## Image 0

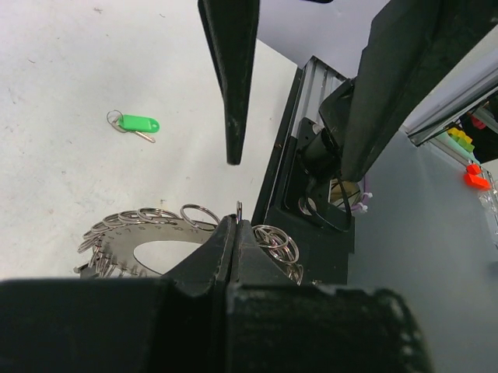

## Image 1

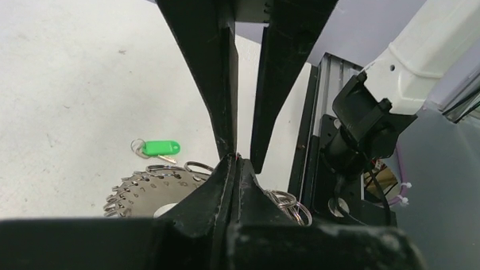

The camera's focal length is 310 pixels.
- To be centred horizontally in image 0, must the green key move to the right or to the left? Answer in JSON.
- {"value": "right"}
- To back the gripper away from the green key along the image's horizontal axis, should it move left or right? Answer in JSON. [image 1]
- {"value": "right"}
